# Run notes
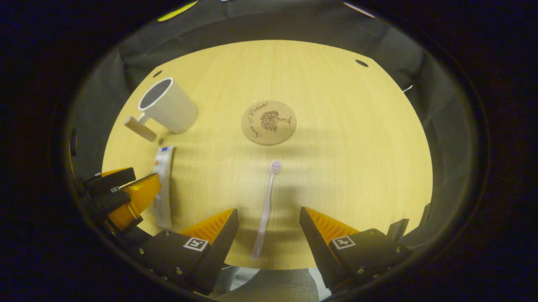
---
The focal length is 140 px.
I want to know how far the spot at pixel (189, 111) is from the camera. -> About 7.8 inches
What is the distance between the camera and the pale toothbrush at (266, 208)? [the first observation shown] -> About 6.7 inches
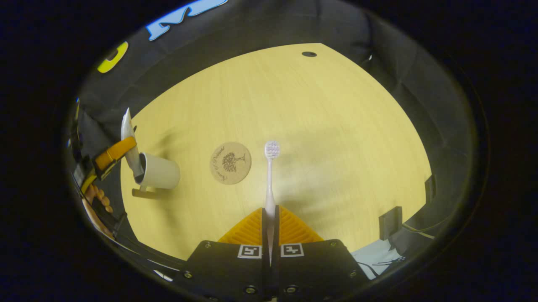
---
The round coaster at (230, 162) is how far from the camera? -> About 10.9 inches
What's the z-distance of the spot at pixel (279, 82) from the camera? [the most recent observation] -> About 12.2 inches
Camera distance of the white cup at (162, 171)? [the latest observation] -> About 9.7 inches
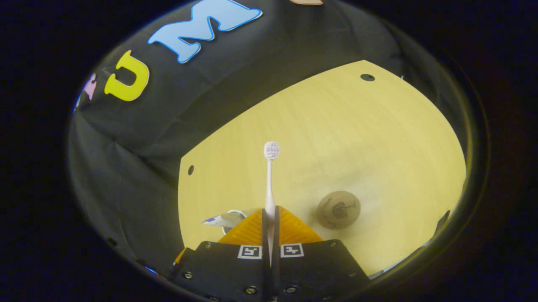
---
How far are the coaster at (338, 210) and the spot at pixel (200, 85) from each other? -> About 24.4 inches
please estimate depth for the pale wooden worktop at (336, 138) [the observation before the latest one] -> About 9.4 inches
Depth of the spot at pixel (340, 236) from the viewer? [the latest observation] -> About 8.4 inches
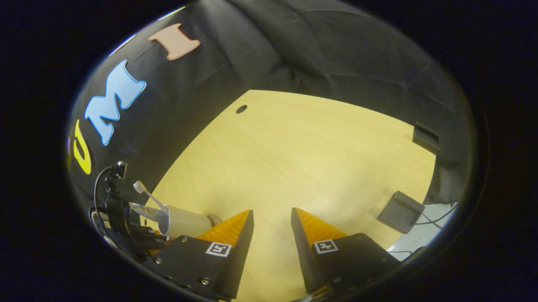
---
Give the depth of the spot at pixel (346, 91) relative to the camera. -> About 16.0 inches
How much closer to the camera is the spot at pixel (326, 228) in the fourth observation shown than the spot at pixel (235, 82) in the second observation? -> 9.8 inches
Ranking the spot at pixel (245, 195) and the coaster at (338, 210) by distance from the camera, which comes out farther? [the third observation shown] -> The spot at pixel (245, 195)
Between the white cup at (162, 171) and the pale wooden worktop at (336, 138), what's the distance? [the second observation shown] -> About 14.9 inches
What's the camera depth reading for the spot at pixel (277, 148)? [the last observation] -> About 12.0 inches
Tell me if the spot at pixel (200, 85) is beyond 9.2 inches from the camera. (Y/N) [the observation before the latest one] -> Y
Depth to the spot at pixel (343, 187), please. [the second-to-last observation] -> About 9.8 inches
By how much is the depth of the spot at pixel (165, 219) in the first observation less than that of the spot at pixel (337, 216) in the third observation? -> 2.4 inches
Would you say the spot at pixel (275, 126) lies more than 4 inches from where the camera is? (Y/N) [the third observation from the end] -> Y
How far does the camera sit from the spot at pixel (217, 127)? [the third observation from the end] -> About 12.4 inches
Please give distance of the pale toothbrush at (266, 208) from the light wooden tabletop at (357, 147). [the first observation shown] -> About 6.7 inches
